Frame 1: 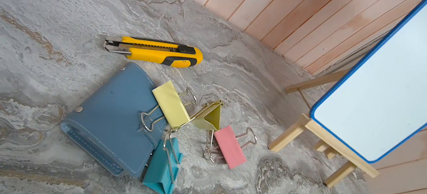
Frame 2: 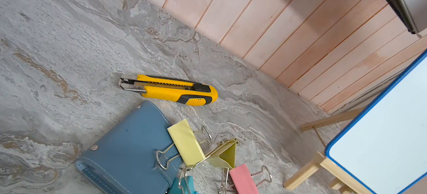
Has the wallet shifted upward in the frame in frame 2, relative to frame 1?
no
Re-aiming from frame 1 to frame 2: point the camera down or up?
up
